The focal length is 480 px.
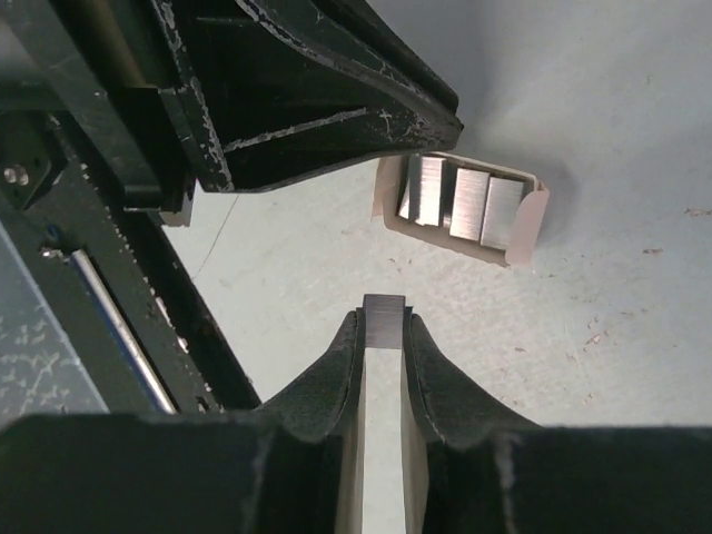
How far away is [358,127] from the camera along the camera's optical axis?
0.506 ft

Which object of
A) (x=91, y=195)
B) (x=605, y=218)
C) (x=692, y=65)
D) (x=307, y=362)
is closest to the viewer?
(x=692, y=65)

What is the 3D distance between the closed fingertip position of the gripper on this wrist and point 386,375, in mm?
90

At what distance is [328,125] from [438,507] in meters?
0.124

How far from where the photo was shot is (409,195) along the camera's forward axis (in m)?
0.184

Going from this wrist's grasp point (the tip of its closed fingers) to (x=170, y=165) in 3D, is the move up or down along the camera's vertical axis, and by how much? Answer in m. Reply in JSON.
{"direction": "up", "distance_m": 0.046}

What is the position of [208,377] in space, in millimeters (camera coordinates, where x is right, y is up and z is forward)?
(-91, -69, 304)

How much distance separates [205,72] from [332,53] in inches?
1.23

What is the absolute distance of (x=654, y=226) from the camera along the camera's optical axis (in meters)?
0.153

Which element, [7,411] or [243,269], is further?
[7,411]

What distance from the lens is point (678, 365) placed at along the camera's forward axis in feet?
0.529

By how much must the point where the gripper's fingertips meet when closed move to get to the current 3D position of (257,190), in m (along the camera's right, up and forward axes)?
(-0.041, 0.042, 0.011)

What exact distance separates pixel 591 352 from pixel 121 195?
0.910 feet

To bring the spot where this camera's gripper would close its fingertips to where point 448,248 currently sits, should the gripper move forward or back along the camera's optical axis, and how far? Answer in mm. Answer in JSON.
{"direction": "forward", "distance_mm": 34}

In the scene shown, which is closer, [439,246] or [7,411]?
[439,246]

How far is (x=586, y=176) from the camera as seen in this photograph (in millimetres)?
160

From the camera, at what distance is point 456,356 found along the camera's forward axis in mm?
208

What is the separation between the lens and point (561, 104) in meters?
0.158

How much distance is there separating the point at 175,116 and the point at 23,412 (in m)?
0.454

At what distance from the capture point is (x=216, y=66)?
0.125m

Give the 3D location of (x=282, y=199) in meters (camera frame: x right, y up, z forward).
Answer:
(-0.035, 0.032, 0.233)

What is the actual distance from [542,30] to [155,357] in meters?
0.293

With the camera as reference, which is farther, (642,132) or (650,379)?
(650,379)

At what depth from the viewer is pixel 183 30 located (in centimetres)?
10.5

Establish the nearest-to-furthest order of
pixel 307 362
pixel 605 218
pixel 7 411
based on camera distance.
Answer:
pixel 605 218 → pixel 307 362 → pixel 7 411

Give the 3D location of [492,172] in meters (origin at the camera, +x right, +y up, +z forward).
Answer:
(0.049, 0.034, 0.168)

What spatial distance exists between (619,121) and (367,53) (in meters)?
0.086
